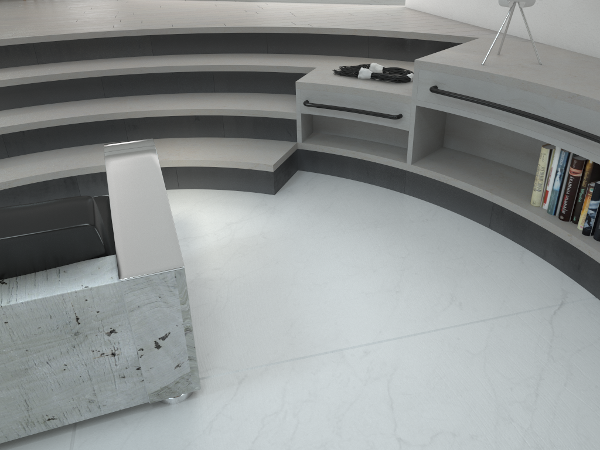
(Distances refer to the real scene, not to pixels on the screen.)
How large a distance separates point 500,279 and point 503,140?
0.85 m

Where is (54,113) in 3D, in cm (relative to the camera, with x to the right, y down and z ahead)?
(-141, -55, 298)

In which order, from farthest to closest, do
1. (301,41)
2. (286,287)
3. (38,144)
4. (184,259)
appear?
(301,41) → (38,144) → (184,259) → (286,287)

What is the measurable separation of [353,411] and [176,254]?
2.29 feet

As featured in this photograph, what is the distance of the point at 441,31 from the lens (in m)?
3.07

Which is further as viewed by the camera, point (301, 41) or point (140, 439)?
point (301, 41)

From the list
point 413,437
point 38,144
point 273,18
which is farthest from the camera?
point 273,18

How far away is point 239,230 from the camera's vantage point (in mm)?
2434

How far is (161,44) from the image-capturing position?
3.48 m

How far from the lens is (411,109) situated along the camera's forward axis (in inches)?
99.3

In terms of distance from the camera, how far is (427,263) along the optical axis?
2.16 m

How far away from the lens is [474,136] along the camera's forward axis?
106 inches

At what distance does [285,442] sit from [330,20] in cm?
290

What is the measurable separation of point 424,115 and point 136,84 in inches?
70.8

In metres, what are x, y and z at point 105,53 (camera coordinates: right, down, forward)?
(-1.29, -1.04, 3.45)

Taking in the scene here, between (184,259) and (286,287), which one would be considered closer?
(286,287)

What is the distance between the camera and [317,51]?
3.39 meters

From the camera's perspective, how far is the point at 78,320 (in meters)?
1.22

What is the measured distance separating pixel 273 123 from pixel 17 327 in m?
2.00

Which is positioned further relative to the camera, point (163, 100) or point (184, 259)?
point (163, 100)

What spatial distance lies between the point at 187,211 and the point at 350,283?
1.00 metres

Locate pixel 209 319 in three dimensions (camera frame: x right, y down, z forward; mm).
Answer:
(-327, 396, 1874)

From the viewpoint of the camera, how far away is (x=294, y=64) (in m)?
3.18
